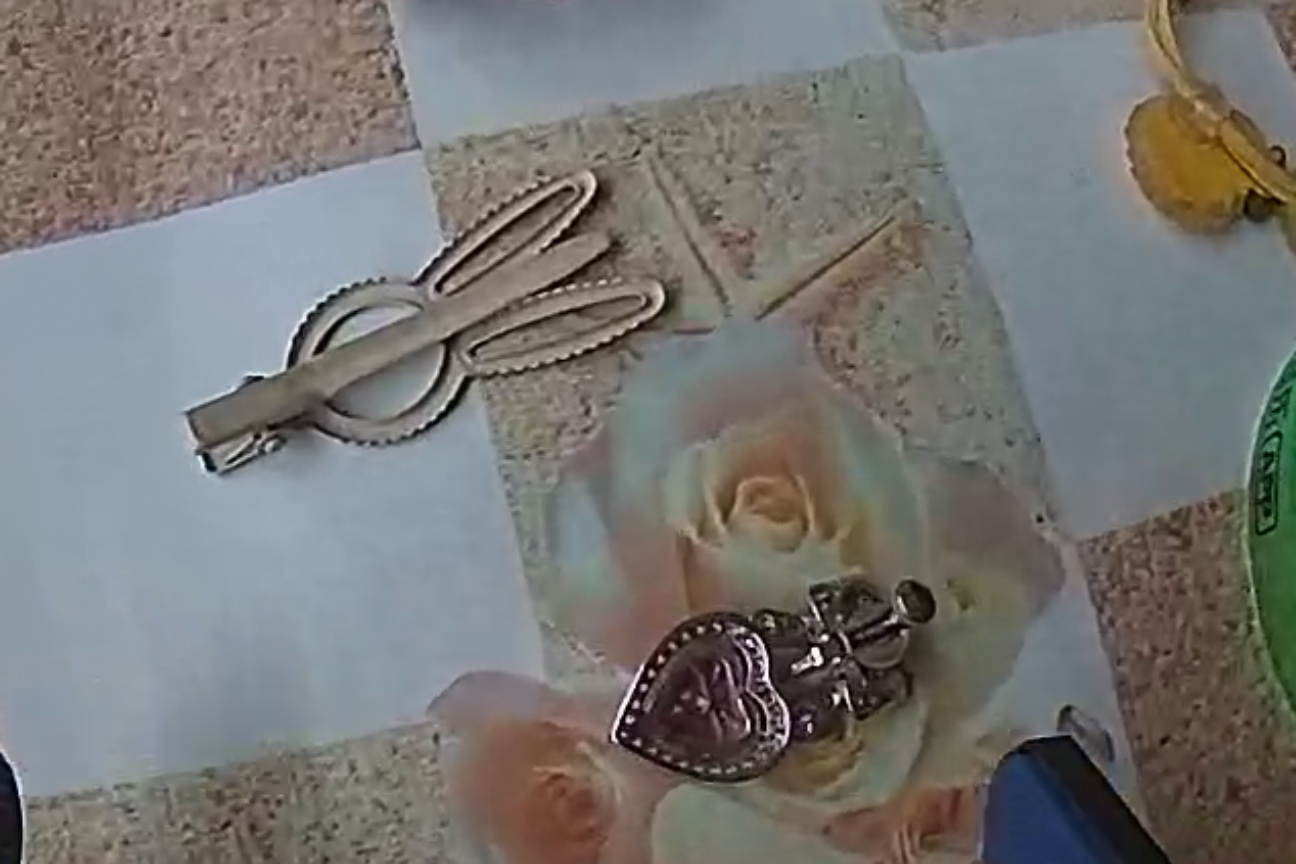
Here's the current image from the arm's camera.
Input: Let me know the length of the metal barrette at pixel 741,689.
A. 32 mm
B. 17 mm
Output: A. 32 mm
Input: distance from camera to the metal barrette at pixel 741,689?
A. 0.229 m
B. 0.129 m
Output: B. 0.129 m
